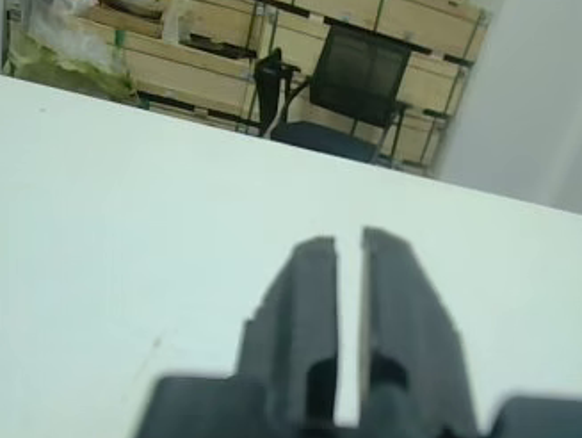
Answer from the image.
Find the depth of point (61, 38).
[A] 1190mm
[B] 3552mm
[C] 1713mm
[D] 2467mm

[D]

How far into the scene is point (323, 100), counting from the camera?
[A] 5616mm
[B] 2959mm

[B]

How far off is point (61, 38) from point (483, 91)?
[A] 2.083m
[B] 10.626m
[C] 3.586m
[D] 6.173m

[A]

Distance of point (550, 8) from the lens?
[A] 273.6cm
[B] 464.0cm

[A]

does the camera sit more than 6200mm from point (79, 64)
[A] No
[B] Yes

[A]

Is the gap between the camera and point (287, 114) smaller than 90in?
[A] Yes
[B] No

[B]

